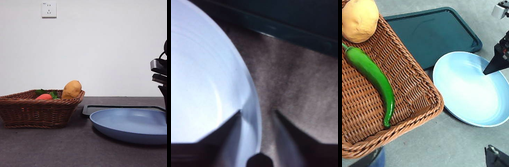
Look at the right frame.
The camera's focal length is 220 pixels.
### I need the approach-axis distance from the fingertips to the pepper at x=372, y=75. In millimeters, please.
260 mm

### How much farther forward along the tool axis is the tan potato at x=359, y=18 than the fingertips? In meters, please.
0.295 m

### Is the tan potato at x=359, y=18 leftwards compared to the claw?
yes

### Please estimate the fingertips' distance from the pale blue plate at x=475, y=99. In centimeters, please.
36.9 cm

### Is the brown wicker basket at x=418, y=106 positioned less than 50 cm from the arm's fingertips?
yes

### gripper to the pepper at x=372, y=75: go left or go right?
left

